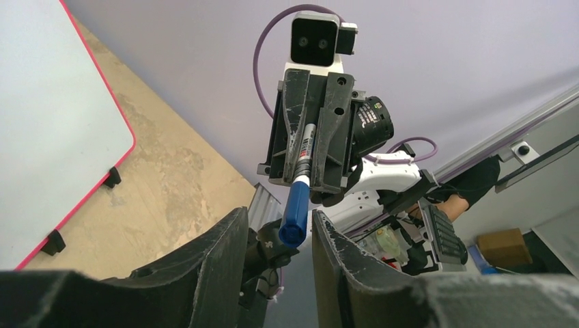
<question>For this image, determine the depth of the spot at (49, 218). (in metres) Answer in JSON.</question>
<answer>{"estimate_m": 0.388}</answer>
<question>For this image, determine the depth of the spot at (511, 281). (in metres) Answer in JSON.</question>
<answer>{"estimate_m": 0.033}</answer>
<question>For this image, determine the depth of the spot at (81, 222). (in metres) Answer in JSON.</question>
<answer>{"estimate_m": 0.455}</answer>
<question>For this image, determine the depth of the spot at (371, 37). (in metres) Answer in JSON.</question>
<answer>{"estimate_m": 0.683}</answer>
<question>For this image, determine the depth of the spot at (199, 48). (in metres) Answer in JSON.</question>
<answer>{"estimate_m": 0.744}</answer>
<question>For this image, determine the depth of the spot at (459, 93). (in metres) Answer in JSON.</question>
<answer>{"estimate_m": 0.719}</answer>
